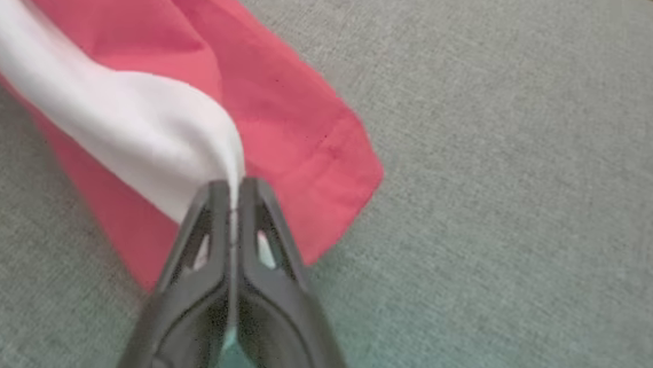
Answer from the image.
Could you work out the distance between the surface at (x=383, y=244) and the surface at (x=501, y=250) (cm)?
Straight line: 3.7 cm.
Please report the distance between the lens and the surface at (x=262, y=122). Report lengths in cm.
Approximately 14.7 cm.
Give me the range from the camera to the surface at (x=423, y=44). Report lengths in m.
Roughly 0.239 m.
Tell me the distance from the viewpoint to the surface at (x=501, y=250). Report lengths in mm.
It's about 182 mm away.
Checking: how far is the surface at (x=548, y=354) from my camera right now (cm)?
16.4 cm or so.
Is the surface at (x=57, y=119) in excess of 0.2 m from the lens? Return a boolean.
False
